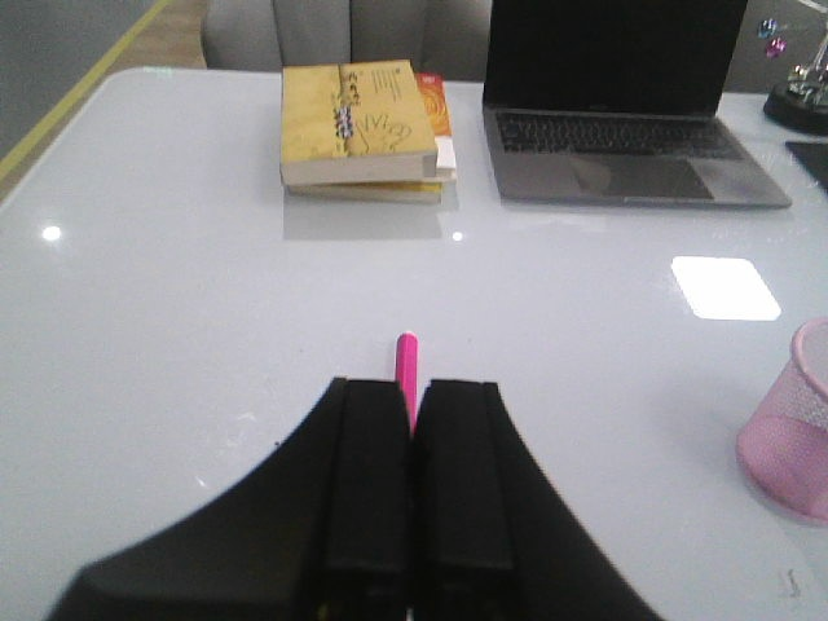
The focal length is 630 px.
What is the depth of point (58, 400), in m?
0.43
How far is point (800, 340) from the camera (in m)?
0.37
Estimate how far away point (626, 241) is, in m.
0.60
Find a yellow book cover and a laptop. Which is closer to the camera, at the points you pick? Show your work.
Yellow book cover: pixel (355, 119), depth ≈ 62.7 cm
Laptop: pixel (602, 91), depth ≈ 78.4 cm
Depths: 62.7 < 78.4
Answer: yellow book cover
